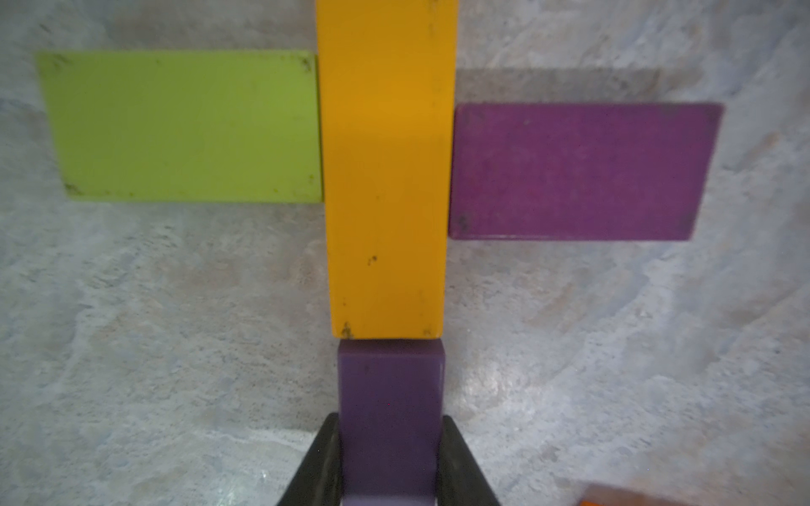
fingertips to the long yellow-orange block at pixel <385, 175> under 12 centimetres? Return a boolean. True
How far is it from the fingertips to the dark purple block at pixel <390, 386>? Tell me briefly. The dark purple block at pixel <390, 386> sits 2.9 centimetres from the gripper's fingertips.
